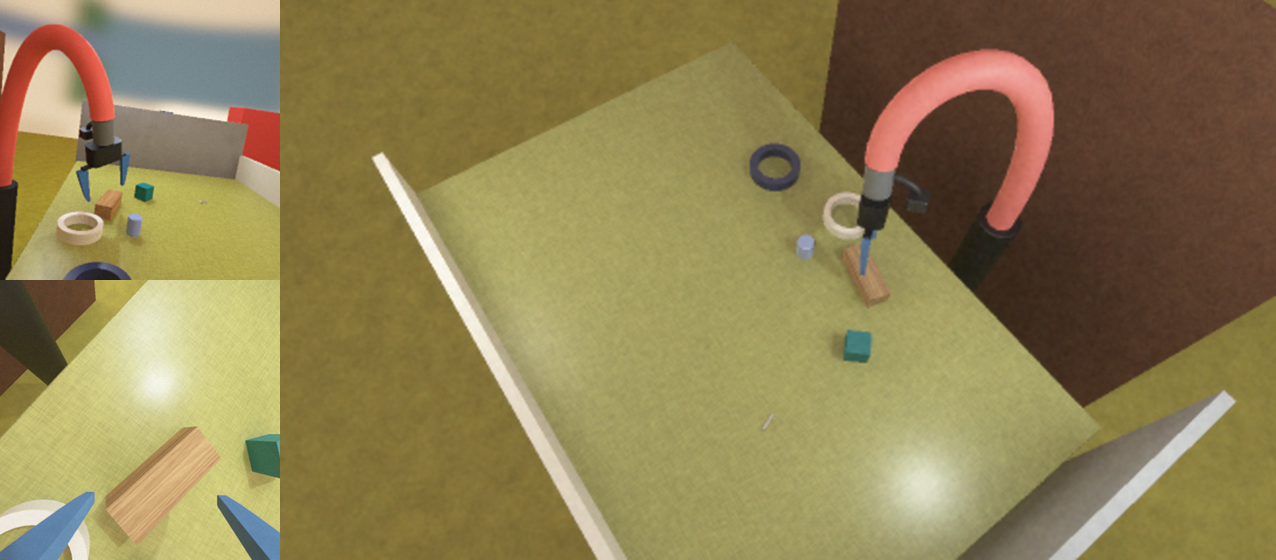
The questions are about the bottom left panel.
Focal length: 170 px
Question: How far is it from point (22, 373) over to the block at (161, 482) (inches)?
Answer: about 31.7 inches

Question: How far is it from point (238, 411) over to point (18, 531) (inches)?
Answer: about 11.4 inches

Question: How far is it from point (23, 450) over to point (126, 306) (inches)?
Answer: about 7.9 inches

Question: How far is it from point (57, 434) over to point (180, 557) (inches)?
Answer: about 7.9 inches

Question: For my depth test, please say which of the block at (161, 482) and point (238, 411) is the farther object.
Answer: point (238, 411)

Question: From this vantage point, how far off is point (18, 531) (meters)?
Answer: about 0.165 meters

